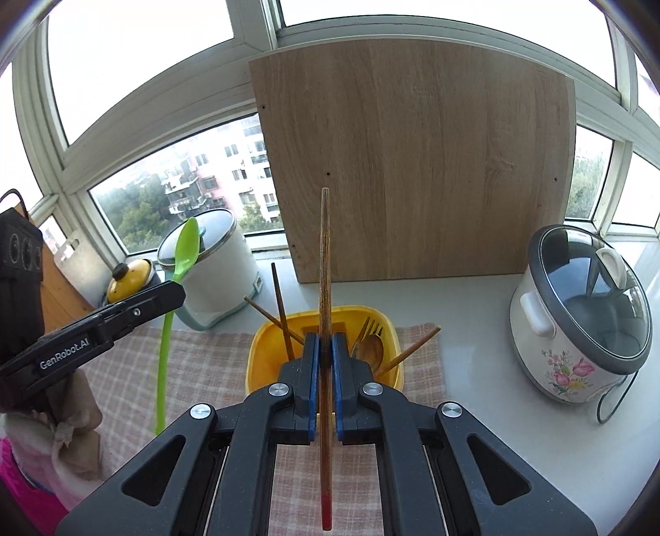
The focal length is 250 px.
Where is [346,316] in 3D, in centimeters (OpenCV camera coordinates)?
(2.2, 4.5, 26.9)

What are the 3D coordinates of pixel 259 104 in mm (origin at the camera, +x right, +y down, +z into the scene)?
(-97, -251, 305)

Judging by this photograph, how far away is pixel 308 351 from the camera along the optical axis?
10.3 cm

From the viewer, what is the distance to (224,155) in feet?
1.523

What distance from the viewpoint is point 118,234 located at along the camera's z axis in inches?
24.96

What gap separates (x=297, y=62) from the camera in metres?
0.261

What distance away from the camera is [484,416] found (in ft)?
0.844

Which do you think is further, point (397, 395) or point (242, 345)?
point (242, 345)

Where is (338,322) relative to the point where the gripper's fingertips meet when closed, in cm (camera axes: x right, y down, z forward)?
(1.3, 1.6, 14.6)

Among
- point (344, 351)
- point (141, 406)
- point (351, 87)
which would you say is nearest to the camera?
point (344, 351)

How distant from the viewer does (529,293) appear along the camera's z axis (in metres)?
0.240

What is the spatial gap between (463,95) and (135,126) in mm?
589

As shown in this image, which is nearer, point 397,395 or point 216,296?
point 397,395

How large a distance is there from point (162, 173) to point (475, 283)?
2.408 ft

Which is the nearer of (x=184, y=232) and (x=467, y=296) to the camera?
(x=184, y=232)

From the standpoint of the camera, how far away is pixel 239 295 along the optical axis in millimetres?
450

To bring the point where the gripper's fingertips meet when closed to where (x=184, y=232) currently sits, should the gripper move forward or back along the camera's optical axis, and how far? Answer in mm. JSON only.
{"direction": "forward", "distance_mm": 40}

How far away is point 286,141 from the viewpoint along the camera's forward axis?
1.113 ft

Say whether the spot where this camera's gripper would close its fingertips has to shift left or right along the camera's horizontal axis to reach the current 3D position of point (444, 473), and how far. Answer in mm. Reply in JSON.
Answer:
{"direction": "right", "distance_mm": 32}

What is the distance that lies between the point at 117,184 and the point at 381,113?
2.277 feet

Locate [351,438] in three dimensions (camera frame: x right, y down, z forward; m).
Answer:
(0.008, 0.051, 0.067)

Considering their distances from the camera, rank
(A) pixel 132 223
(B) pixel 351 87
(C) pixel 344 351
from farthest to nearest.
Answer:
1. (A) pixel 132 223
2. (B) pixel 351 87
3. (C) pixel 344 351

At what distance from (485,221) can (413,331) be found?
226mm

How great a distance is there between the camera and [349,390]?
0.079 meters

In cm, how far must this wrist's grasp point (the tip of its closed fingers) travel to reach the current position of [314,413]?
5.7

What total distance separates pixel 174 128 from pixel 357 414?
51.1 centimetres

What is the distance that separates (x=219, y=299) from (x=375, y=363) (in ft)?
0.992
